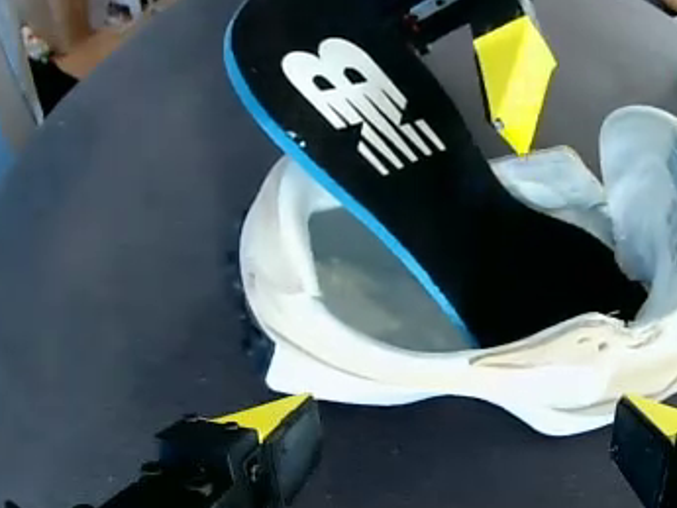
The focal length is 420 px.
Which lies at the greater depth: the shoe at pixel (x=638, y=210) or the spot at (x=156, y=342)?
The spot at (x=156, y=342) is farther.
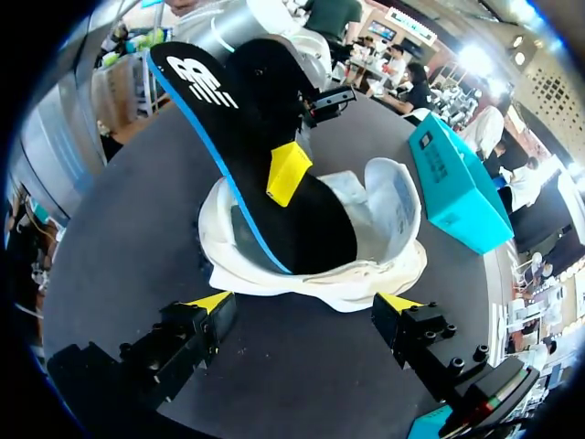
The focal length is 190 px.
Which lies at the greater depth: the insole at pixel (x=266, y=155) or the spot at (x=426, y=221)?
The spot at (x=426, y=221) is farther.
